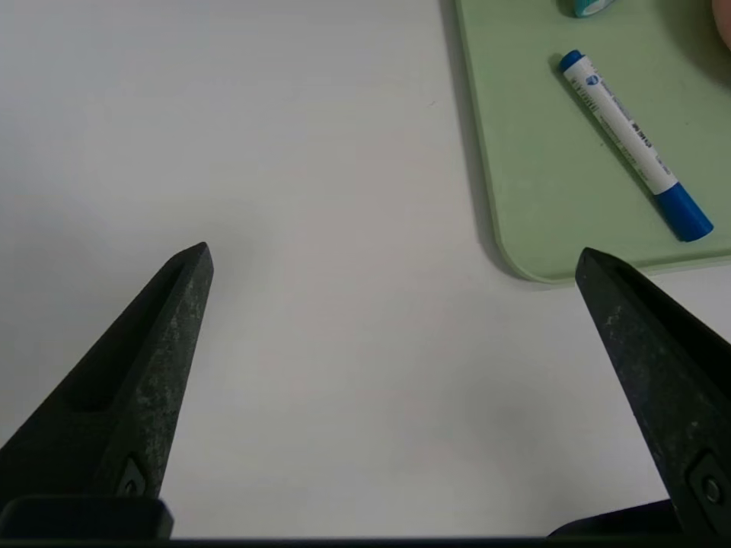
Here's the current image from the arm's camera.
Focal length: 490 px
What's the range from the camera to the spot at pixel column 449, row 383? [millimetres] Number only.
290

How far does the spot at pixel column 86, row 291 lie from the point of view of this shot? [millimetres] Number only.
263

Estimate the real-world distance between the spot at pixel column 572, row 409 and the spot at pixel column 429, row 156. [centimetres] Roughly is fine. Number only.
18

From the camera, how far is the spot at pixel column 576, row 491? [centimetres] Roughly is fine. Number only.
30

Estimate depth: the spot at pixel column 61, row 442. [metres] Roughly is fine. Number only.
0.07

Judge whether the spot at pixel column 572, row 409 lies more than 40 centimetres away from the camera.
no

